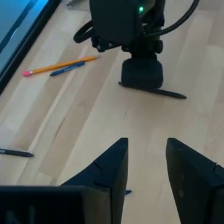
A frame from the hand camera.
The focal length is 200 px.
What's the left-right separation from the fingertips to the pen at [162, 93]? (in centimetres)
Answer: 5.6 right
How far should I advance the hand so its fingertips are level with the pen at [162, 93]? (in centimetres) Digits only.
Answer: 30.9
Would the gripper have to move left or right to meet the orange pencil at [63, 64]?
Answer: left
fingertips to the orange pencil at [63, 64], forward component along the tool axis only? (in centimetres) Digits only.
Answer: 40.5
